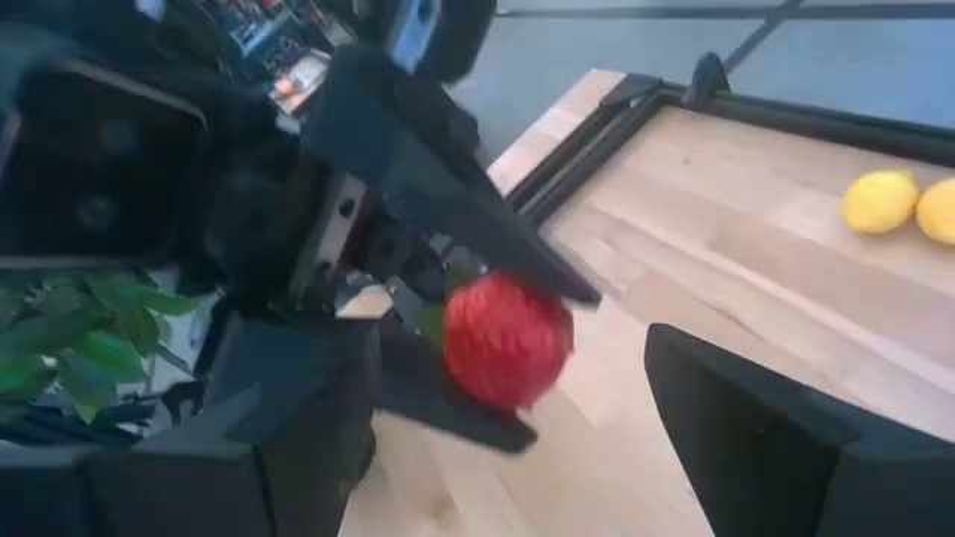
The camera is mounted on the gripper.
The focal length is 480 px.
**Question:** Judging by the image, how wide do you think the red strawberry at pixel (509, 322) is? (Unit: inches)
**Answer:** ~1.1 inches

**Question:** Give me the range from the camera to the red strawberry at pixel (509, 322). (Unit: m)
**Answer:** ~0.102 metres

